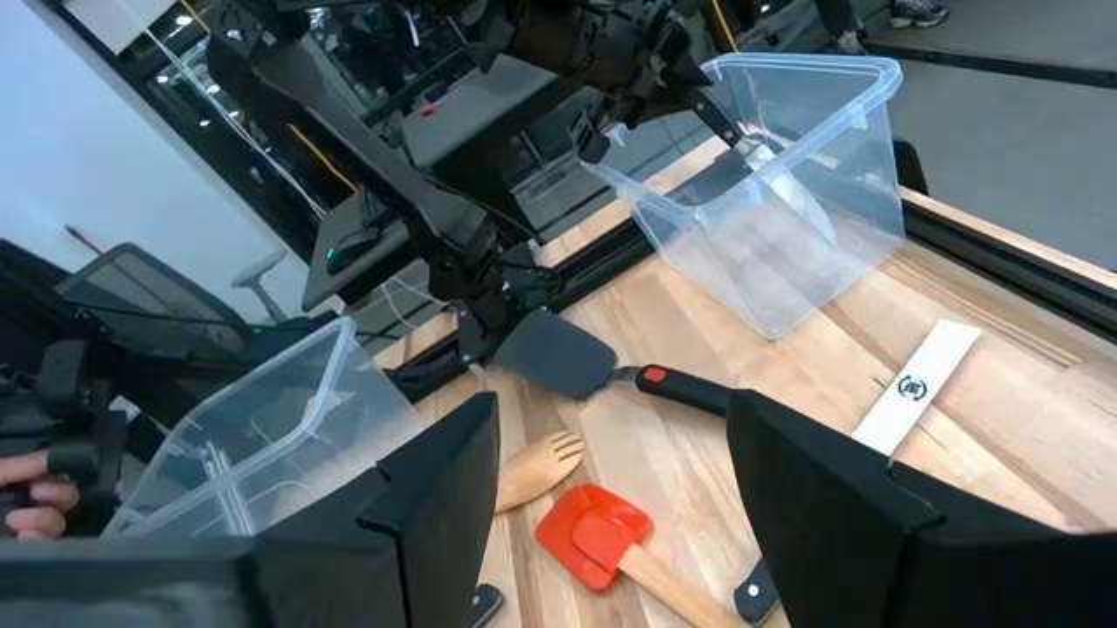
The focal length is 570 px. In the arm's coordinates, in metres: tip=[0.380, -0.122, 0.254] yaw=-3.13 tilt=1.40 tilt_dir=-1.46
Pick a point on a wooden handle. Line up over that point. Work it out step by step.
Wooden handle: at (688, 600)
Spot straight below the gripper: below the picture
Error right in the picture ≈ -0.078 m
Error up in the picture ≈ 0.115 m
Picture right, in the arm's axes = (cos(yaw), sin(yaw)) = (cos(-3.13), sin(-3.13)) = (-1.000, -0.012)
Picture up, in the arm's axes = (-sin(yaw), cos(yaw)) = (0.012, -1.000)
Move = error right · picture right + error up · picture up = -0.078 · (-1.000, -0.012) + 0.115 · (0.012, -1.000) = (0.079, -0.114) m
Target = tip + move = (0.380, -0.122) + (0.079, -0.114) = (0.459, -0.236) m
Length of the move = √(0.079² + (-0.114)²) = 0.139 m
Lined up already (within 0.02 m)? 0.139 ≥ 0.02, so no
